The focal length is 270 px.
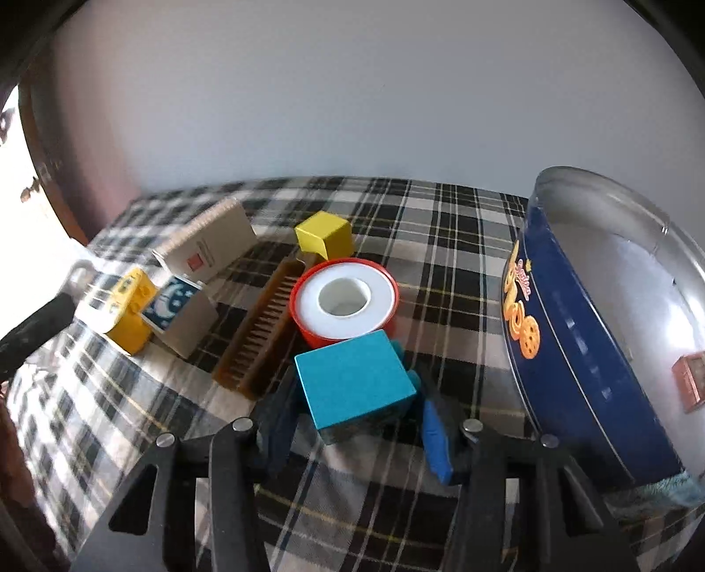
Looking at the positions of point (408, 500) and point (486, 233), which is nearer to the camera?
point (408, 500)

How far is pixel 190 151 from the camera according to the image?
30.3 cm

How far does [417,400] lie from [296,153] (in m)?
0.29

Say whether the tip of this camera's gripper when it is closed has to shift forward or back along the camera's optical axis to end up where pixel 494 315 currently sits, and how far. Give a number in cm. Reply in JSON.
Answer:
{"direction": "forward", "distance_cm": 2.3}

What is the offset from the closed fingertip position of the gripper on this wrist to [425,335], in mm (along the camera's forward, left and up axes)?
(20, -39, 18)

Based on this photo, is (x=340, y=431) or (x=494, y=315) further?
(x=494, y=315)

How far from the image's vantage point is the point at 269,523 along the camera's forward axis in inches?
3.53

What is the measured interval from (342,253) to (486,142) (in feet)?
0.62

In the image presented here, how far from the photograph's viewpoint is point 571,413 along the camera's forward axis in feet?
0.24

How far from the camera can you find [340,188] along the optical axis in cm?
26.7

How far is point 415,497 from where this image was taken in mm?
95

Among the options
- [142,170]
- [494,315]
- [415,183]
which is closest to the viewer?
[494,315]

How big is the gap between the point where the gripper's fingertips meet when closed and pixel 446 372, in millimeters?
47

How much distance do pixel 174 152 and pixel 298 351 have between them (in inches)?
15.89

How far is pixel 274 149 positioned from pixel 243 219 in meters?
0.15

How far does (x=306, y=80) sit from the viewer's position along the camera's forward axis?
8.15 inches

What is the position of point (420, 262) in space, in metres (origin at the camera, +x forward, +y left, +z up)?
(0.187, -0.046, 0.029)

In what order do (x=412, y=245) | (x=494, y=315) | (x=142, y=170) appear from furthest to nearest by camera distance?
1. (x=142, y=170)
2. (x=412, y=245)
3. (x=494, y=315)

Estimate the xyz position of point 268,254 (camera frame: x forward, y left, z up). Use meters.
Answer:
(0.208, 0.070, 0.039)

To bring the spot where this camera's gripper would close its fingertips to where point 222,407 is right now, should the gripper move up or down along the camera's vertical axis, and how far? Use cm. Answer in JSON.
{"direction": "down", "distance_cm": 2.2}

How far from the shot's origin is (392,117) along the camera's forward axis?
0.725ft

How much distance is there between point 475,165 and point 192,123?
0.37 meters

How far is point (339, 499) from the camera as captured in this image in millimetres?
98

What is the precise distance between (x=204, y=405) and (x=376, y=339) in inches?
4.22

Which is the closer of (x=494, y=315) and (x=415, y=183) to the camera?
(x=494, y=315)

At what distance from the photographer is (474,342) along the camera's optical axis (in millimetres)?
142

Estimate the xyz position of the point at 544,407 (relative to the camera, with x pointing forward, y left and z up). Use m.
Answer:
(0.092, -0.084, -0.047)
